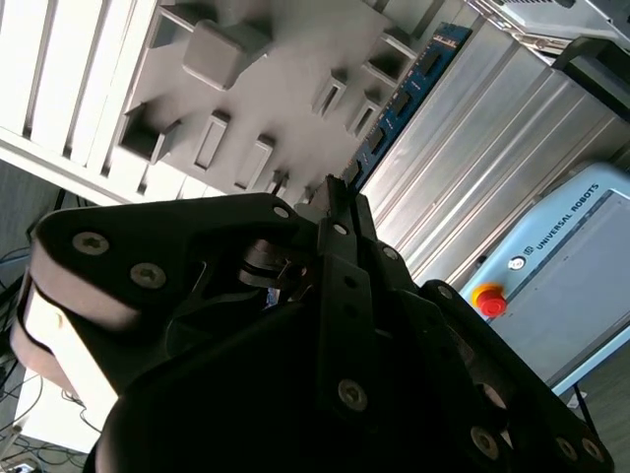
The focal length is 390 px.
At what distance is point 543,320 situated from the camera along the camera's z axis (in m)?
0.455

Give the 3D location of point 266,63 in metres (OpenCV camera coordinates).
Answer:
(-0.042, -0.148, 0.340)

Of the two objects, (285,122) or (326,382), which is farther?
(285,122)

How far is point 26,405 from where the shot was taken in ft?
5.864

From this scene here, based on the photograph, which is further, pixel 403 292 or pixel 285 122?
pixel 285 122

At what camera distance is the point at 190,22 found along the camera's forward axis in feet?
0.970

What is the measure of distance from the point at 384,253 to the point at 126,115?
0.291 meters

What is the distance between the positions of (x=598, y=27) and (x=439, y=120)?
17.9 centimetres

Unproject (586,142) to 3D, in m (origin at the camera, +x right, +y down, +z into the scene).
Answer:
(0.266, -0.089, 0.377)

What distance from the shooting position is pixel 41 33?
33.7 centimetres

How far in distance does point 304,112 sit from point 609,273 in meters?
0.373

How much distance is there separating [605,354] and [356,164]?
0.524 meters

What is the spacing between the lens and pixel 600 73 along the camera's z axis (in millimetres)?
212

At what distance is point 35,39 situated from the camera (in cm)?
34.0

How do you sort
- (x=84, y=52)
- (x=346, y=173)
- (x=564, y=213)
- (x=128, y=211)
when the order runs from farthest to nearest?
(x=564, y=213)
(x=84, y=52)
(x=346, y=173)
(x=128, y=211)

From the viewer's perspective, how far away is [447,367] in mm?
82

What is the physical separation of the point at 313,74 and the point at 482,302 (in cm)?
28.6

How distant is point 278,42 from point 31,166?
0.288 metres

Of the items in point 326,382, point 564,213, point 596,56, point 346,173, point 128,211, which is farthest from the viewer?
point 564,213

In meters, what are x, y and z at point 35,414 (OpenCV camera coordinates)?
(-1.296, 0.843, 1.798)

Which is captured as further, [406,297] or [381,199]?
[381,199]

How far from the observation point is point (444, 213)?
0.419 m

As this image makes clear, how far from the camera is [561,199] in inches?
14.47
